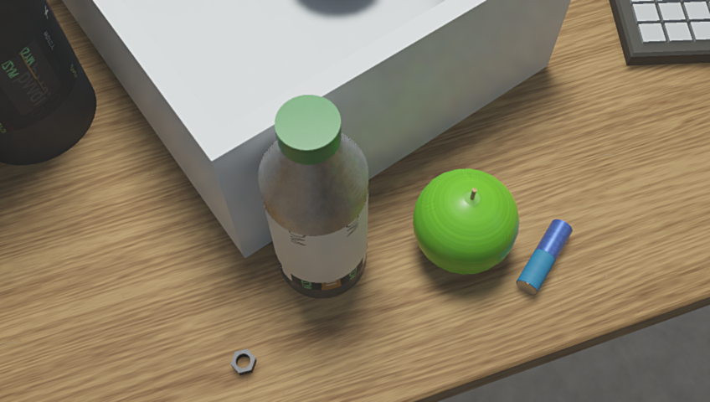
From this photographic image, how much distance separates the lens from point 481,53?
0.453 meters

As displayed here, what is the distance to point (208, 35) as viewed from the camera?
0.547 m

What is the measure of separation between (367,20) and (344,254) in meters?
0.224

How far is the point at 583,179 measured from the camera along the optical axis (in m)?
0.491

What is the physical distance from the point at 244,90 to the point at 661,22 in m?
0.308

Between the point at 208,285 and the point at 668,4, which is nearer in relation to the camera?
the point at 208,285

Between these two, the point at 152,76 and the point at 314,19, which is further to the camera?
the point at 314,19

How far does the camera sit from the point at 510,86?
0.522 m

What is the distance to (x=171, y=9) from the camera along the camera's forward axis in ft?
1.834

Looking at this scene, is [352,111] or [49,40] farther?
[49,40]

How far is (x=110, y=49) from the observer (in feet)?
1.548

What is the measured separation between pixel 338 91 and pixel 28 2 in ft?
0.612

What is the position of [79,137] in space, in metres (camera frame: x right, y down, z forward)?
(-0.190, -0.044, 0.507)

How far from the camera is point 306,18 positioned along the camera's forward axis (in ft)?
1.818

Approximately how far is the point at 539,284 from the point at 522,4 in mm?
169

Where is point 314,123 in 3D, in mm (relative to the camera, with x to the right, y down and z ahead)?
(-18, -35, 330)

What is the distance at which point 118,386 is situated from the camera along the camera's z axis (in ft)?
1.404
